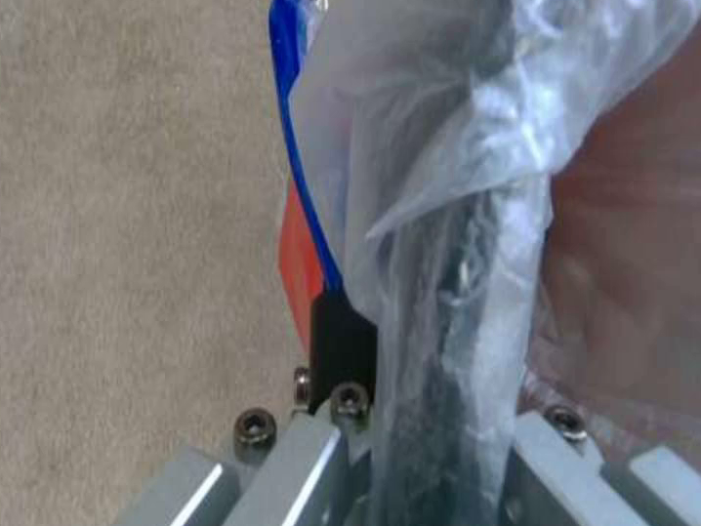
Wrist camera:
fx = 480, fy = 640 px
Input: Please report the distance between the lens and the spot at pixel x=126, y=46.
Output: From the viewpoint of this photo, the spot at pixel x=126, y=46 is 40.7 cm away.
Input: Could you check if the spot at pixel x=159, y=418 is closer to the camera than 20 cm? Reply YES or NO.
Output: NO
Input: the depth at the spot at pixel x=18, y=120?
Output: By my estimate, the spot at pixel x=18, y=120 is 37.7 cm from the camera.
